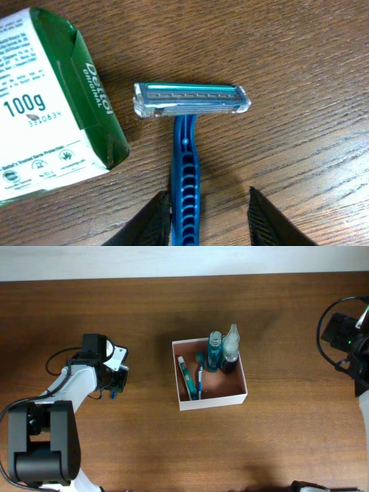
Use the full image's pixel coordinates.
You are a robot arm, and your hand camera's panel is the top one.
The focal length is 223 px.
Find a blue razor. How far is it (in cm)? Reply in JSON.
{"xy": [185, 174], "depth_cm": 9.1}
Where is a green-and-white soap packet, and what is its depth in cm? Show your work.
Position in the image: (46, 102)
Opposite edges: (13, 14), (64, 186)
Apparent size = sqrt((64 - 13)^2 + (186 - 14)^2) = 179 px
Actual size: about 5.6 cm
Depth = focal length * actual size / apparent size = 223 * 5.6 / 179 = 7.0 cm
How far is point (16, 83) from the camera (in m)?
0.065
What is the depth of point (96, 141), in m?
0.074
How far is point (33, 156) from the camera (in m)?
0.070
